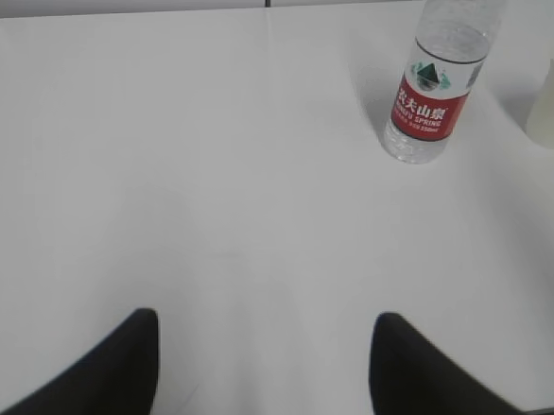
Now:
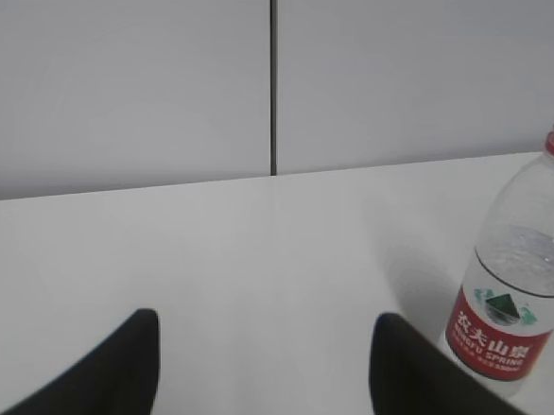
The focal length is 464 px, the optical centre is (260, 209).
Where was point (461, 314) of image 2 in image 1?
[401, 90]
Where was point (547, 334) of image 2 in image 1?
[462, 97]
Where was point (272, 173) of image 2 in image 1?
[267, 5]
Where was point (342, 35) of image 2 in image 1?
out of view
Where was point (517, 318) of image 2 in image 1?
[437, 83]
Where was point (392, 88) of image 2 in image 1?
out of view
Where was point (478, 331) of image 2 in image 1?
[411, 100]
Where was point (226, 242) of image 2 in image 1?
[224, 56]
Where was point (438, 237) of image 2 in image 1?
[402, 58]
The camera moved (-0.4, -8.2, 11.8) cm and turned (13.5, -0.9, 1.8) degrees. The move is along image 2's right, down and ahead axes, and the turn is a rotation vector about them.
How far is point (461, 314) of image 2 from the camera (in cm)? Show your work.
In image 1: (401, 90)
Lens distortion: small
With the camera's turn undone = (401, 90) rotated by (-13.5, 0.9, -1.8) degrees = (402, 197)
Shift in y = 197 − 314 = -117 px
Pixels from centre = 197 − 209 = -12 px
Depth = (focal length × move down − pixels from centre × move ahead) ÷ shift = (464 × (-8.2) − (-12) × 11.8) ÷ (-117) = (-3804.8 − (-141.6)) ÷ (-117) = -3663.2 ÷ (-117) = 31.3 cm
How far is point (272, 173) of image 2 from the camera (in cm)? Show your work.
In image 1: (267, 5)
Lens distortion: small
With the camera's turn undone = (267, 5) rotated by (-13.5, 0.9, -1.8) degrees = (269, 125)
Shift in y = 125 − 173 = -48 px
Pixels from centre = 125 − 209 = -84 px
Depth = (focal length × move down − pixels from centre × move ahead) ÷ shift = (464 × (-8.2) − (-84) × 11.8) ÷ (-48) = (-3804.8 − (-991.2)) ÷ (-48) = -2813.6 ÷ (-48) = 58.6 cm
